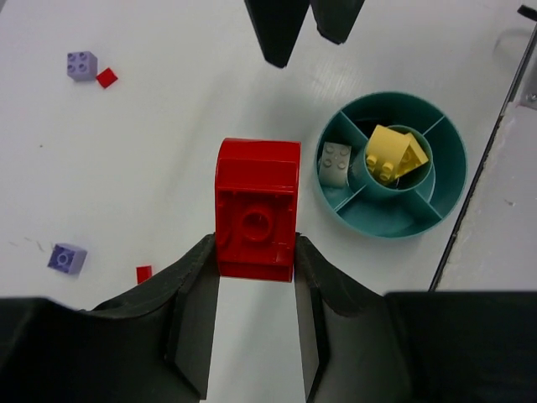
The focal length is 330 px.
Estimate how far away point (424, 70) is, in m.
0.423
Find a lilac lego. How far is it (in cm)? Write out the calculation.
Pixel: (80, 62)
Edges: (82, 51), (82, 81)
Span in pixels = 81 - 51 = 30 px
True span: about 3.8 cm
Distance from the camera = focal length * true span / span in pixels = 330 * 3.8 / 30 = 41.8 cm
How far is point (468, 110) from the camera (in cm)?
41.4
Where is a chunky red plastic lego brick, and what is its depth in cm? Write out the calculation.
Pixel: (256, 180)
Edges: (250, 278), (259, 140)
Span in pixels = sqrt((259 - 250)^2 + (278 - 140)^2) = 138 px
True span: about 5.7 cm
Distance from the camera = focal length * true span / span in pixels = 330 * 5.7 / 138 = 13.6 cm
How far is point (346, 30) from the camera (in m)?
0.132
